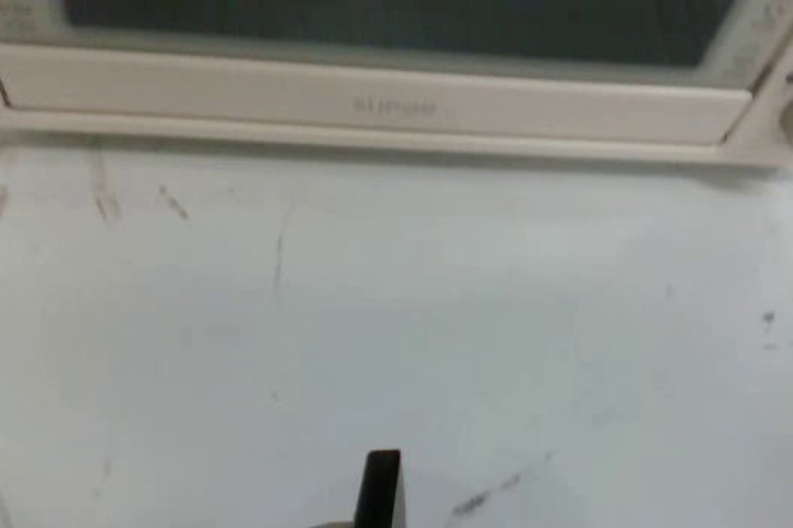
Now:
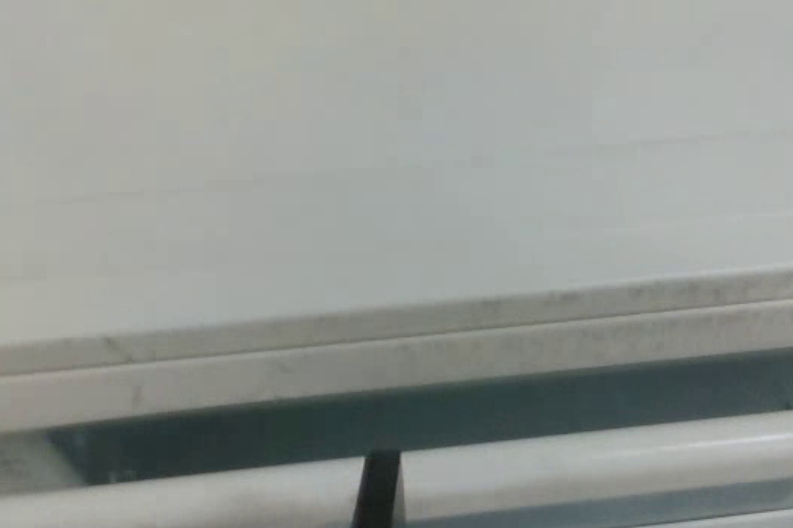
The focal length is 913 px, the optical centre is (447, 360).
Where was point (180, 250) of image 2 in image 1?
out of view
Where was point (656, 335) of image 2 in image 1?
out of view
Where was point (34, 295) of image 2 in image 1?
out of view
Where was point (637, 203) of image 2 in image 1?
out of view
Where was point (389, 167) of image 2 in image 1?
out of view
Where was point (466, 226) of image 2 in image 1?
out of view
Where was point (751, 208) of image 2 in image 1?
out of view
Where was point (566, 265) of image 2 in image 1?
out of view
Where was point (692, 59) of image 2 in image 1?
out of view
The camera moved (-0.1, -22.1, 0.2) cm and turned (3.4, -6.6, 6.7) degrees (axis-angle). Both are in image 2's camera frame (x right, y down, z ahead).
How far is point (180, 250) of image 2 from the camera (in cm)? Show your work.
Match in image 1: out of view, so can't triangulate
Depth: about 29.0 cm
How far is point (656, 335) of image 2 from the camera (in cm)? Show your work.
Match in image 1: out of view, so can't triangulate
Depth: about 30.7 cm
